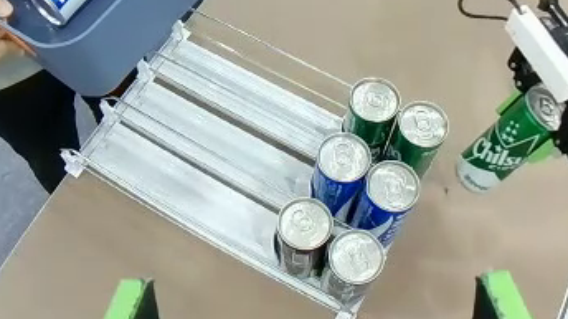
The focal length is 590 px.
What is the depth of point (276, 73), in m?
0.766
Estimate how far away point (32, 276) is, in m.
0.611
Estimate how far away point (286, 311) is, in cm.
62.0
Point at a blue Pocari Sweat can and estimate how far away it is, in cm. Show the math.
Location: (390, 192)
Opposite edges: (364, 186), (408, 212)
Apparent size = sqrt((408 - 364)^2 + (212 - 186)^2) = 51 px
Physical size ≈ 4.8 cm
Depth = focal length * physical size / apparent size = 590 * 4.8 / 51 = 55.5 cm
